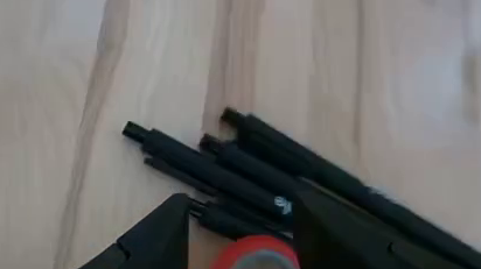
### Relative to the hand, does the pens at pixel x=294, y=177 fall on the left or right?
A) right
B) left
A)

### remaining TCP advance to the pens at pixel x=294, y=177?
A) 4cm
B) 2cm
A)

